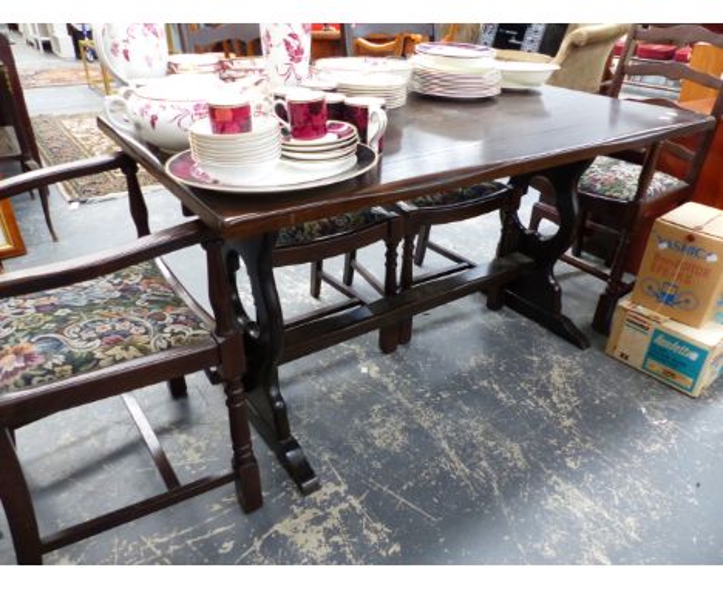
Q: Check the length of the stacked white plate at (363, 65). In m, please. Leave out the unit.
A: 0.260
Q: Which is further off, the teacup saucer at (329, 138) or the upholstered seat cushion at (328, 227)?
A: upholstered seat cushion
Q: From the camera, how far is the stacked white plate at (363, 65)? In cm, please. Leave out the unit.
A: 208.9
